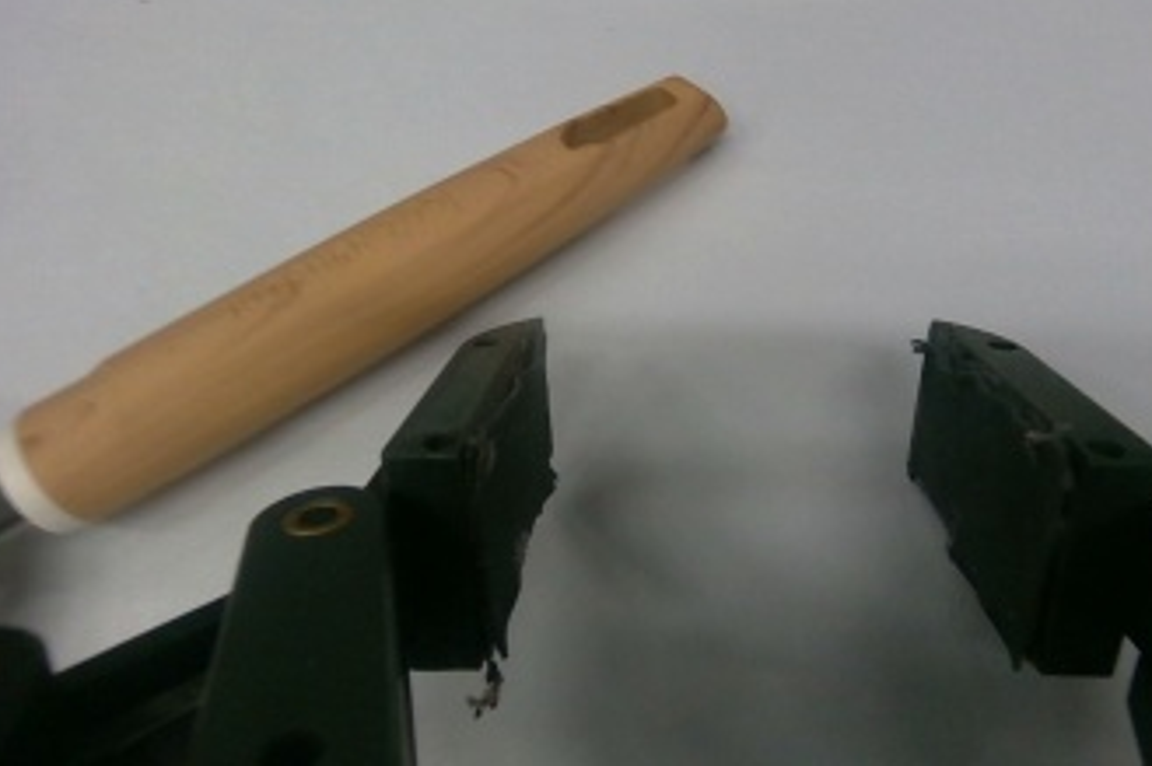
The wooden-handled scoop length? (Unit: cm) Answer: Around 11.7 centimeters.
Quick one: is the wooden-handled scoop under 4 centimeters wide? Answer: Yep.
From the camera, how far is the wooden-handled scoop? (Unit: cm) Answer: Around 11.2 centimeters.
